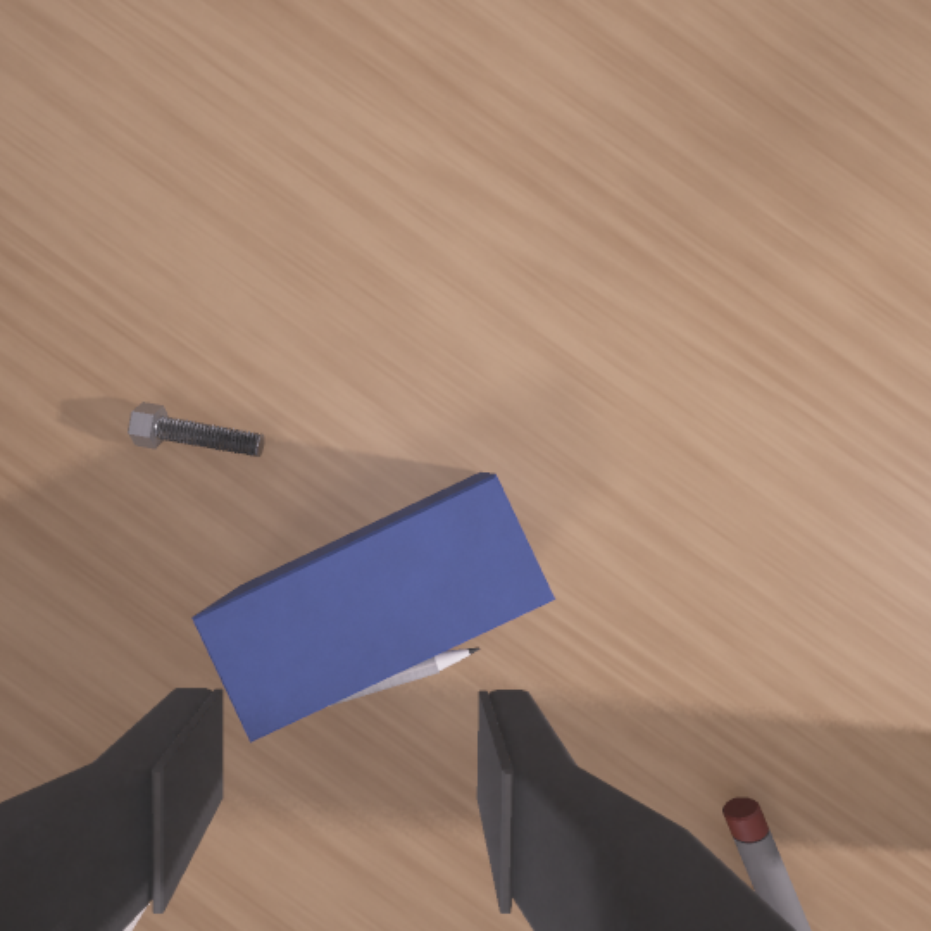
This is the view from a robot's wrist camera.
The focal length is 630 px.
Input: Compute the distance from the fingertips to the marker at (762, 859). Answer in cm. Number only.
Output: 27.7
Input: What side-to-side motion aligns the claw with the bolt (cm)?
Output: 10.0 left
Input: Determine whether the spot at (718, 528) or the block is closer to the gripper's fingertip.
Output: block
